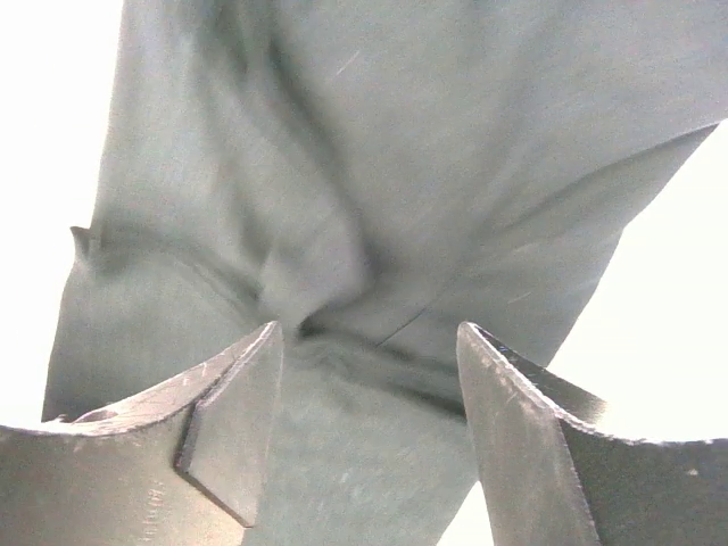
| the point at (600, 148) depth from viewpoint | 17.3 cm. |
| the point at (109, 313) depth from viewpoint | 26.7 cm. |
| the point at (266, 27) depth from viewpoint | 18.8 cm. |
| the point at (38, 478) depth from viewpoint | 4.7 cm. |
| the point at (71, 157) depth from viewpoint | 24.5 cm. |
